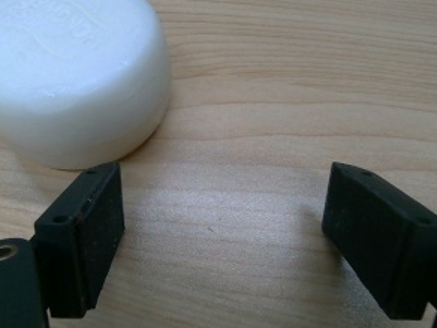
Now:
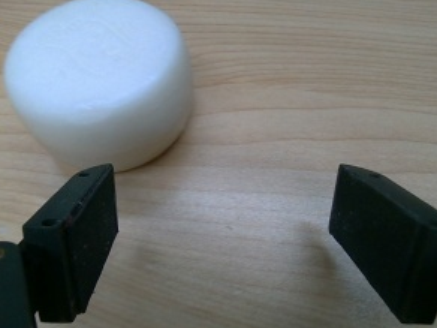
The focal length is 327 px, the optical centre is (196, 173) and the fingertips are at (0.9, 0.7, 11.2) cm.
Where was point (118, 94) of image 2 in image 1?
[87, 80]
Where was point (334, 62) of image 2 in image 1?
[318, 55]
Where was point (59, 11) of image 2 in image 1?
out of view
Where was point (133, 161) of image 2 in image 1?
[105, 156]
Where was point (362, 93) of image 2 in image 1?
[347, 88]
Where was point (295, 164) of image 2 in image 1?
[279, 160]
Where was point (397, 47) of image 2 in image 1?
[380, 42]
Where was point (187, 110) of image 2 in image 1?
[165, 102]
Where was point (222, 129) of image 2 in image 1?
[202, 123]
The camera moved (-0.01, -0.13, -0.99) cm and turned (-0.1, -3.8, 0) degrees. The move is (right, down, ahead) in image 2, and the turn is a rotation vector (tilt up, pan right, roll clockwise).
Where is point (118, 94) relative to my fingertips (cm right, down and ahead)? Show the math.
Match in image 1: (87, 80)
Lens distortion: small
With the camera's turn undone = (87, 80) rotated by (0.1, 3.8, 0) degrees = (111, 81)
Disparity in y = 81 - 94 = -13 px
Pixels from centre = 81 - 173 = -92 px
Depth = (focal length · move down - pixels from centre · move ahead) / disparity = (327 · (-0.13) - (-92) · (-0.99)) / (-13) = (-42.51 - 91.08) / (-13) = -133.59 / (-13) = 10.3 cm
Right of the camera = (x - centre x) · depth / focal length = (118 - 196) · 10.3 / 327 = -2.5 cm
Down from the camera = (y - centre y) · depth / focal length = (94 - 173) · 10.3 / 327 = -2.5 cm
Offset = (right, down, depth) - fingertips = (-2.5, -2.5, 10.3) - (0.9, 0.7, 11.2) = (-3.4, -3.2, -0.9) cm
Would closing now pinch that exact spot? no
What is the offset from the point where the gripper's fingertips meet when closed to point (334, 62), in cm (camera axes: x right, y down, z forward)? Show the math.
Match in image 1: (318, 55)
Lens distortion: small
With the camera's turn undone = (318, 55) rotated by (0.1, 3.8, 0) degrees = (343, 51)
Disparity in y = 51 - 62 = -11 px
Pixels from centre = 51 - 173 = -122 px
Depth = (focal length · move down - pixels from centre · move ahead) / disparity = (327 · (-0.13) - (-122) · (-0.99)) / (-11) = (-42.51 - 120.78) / (-11) = -163.29 / (-11) = 14.8 cm
Right of the camera = (x - centre x) · depth / focal length = (334 - 196) · 14.8 / 327 = 6.2 cm
Down from the camera = (y - centre y) · depth / focal length = (62 - 173) · 14.8 / 327 = -5.0 cm
Offset = (right, down, depth) - fingertips = (6.2, -5.0, 14.8) - (0.9, 0.7, 11.2) = (5.3, -5.7, 3.6) cm
Would closing now pinch that exact spot? no
